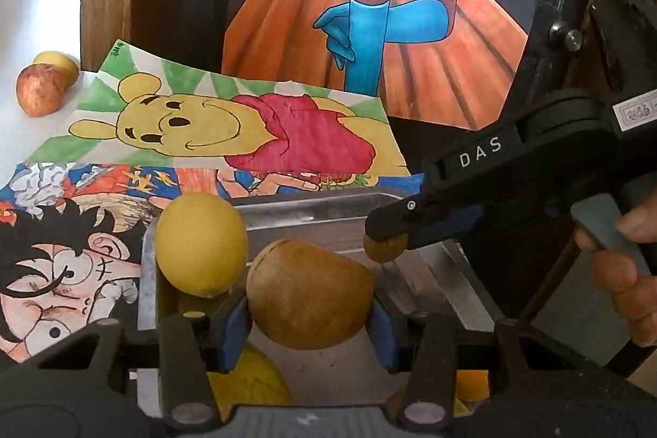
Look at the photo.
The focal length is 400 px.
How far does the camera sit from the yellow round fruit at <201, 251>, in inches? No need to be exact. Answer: 8 inches or so.
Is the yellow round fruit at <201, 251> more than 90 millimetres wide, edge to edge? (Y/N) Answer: N
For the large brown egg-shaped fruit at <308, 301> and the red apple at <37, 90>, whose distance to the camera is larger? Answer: That would be the red apple.
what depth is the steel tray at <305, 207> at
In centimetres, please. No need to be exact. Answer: 28 centimetres, roughly.
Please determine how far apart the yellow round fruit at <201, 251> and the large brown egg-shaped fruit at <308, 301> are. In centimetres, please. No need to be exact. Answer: Somewhere around 9 centimetres.
